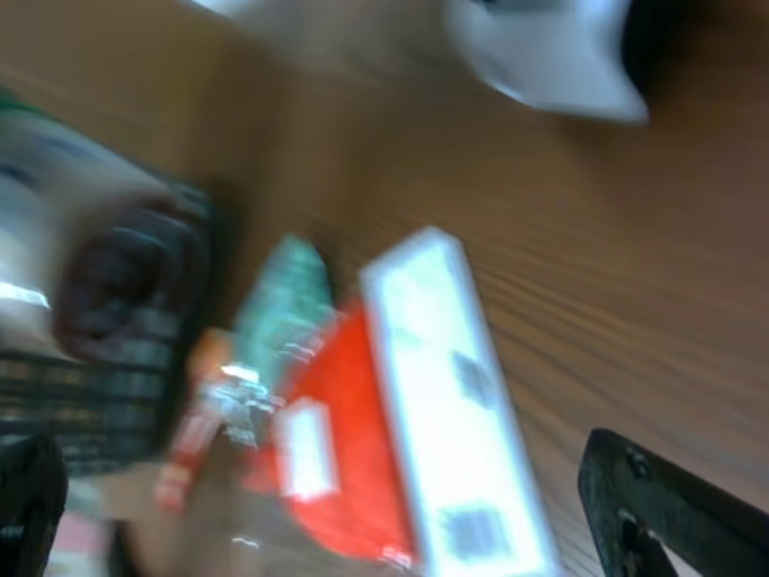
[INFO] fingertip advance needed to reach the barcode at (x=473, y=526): 0.115 m
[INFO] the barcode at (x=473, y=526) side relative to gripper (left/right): right
